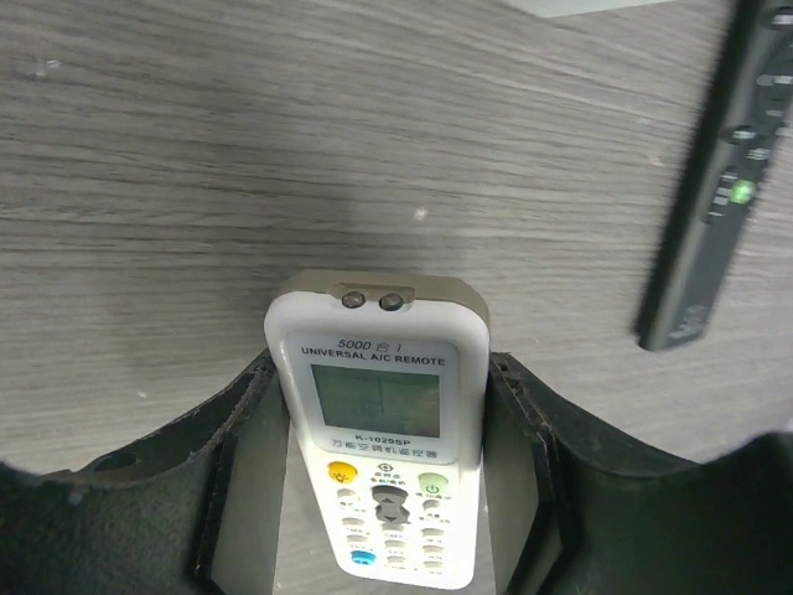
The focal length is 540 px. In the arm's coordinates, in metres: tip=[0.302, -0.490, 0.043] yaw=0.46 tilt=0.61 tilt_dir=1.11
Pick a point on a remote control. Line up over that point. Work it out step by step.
Remote control: pixel (767, 48)
Spot straight below the gripper: (393, 364)
Gap right in the picture ≈ 0.139 m
Gap up in the picture ≈ 0.076 m
Picture right, in the arm's axes = (cos(yaw), sin(yaw)) = (cos(0.46), sin(0.46)) = (0.896, 0.444)
Picture up, in the arm's axes = (-sin(yaw), cos(yaw)) = (-0.444, 0.896)
Move = gap right * picture right + gap up * picture up = 0.139 * (0.896, 0.444) + 0.076 * (-0.444, 0.896) = (0.091, 0.130) m
Target = tip + move = (0.302, -0.490) + (0.091, 0.130) = (0.393, -0.360) m
Length of the move = sqrt(0.091^2 + 0.130^2) = 0.159 m
Lined up before moving (within 0.02 m)? 0.159 >= 0.02, so no
